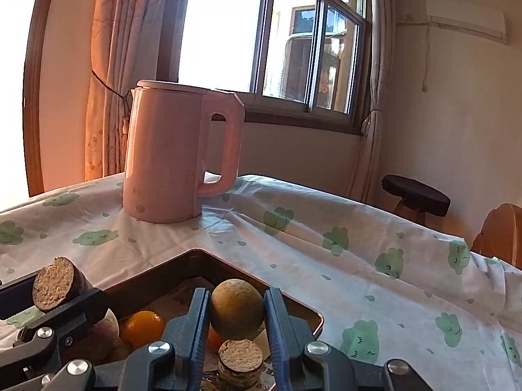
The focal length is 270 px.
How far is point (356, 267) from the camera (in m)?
0.342
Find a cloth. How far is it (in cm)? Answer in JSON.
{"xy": [394, 287], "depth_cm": 31.1}
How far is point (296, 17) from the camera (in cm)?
135.3
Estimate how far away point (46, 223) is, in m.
0.340
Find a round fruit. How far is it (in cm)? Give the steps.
Pixel: (237, 303)
Edges: (237, 278), (237, 339)
Size in pixels = 339 - 278 = 61 px
Physical size: about 2.6 cm
Depth = focal length * physical size / size in pixels = 270 * 2.6 / 61 = 11.5 cm
